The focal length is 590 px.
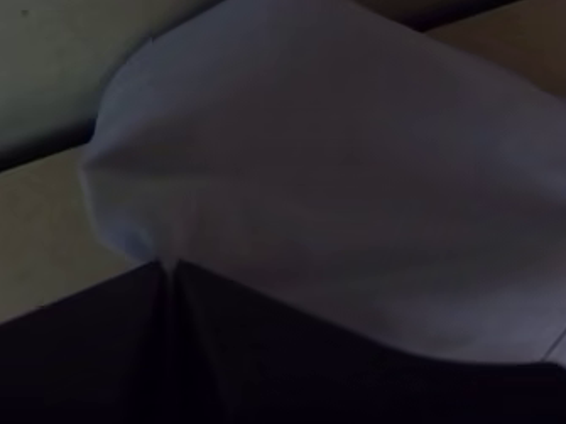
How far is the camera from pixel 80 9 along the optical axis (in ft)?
0.528

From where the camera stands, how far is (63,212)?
0.193 m

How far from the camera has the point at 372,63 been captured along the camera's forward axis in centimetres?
17.7

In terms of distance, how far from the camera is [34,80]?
0.179 m

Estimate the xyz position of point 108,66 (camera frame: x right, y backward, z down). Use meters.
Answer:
(-0.059, -0.189, -0.049)

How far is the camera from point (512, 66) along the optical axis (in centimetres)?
23.2

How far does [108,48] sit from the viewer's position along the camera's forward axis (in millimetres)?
181

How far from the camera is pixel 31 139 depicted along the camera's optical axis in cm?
20.7

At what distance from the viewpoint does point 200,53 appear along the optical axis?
16.9 cm

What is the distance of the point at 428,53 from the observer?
183 millimetres

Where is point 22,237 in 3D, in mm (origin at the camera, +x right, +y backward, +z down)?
(-89, -188, 11)

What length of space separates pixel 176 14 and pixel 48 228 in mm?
86

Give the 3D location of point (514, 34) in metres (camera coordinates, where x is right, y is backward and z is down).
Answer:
(0.106, -0.240, -0.074)
